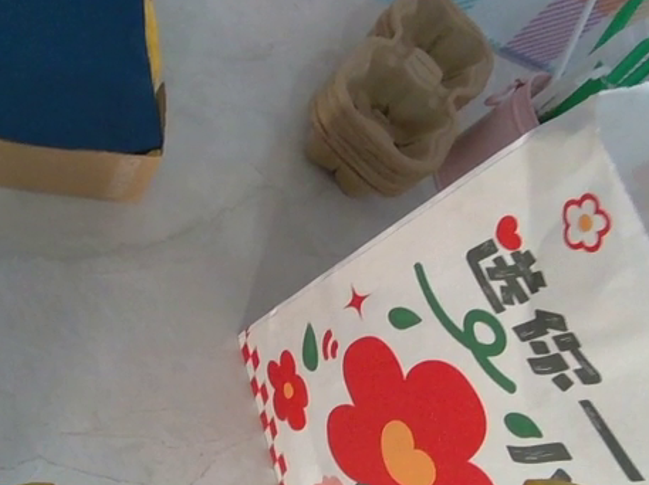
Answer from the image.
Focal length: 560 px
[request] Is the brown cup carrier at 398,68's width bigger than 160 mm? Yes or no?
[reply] No
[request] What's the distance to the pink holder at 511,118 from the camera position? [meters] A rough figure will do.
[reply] 0.47 m
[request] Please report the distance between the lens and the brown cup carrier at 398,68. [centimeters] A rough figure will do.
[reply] 44 cm
